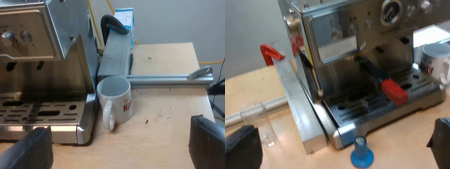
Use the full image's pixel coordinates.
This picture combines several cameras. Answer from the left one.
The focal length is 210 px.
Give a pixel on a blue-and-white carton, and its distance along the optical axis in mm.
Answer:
(123,17), 885 mm

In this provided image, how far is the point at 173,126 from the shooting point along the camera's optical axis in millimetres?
519

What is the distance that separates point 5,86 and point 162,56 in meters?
0.511

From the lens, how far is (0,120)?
51.8 cm

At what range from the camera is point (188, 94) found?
60.0 cm

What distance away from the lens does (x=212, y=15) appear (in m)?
1.184

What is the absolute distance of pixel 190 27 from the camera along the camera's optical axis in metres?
1.242

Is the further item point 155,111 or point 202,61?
point 202,61

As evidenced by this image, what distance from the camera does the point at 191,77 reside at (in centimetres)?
60.8

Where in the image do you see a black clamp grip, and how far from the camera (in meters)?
(112, 25), 0.792 meters

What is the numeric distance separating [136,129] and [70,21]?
28.8 centimetres

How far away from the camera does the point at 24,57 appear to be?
38.2 centimetres

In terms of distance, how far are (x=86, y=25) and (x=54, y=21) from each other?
0.180m

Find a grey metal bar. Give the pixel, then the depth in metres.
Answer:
(116, 56), 0.658 metres

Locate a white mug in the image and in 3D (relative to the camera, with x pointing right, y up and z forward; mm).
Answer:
(114, 100), at (-2, -28, 489)

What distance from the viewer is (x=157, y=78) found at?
2.053 ft

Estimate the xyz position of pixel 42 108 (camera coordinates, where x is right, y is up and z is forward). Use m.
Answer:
(-0.180, -0.051, 0.534)

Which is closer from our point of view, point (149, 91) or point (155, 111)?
point (155, 111)

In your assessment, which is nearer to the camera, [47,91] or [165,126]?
[165,126]

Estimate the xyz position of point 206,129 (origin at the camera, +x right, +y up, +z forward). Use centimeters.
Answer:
(3.7, -1.7, 8.9)

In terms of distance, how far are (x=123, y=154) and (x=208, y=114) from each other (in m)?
0.238
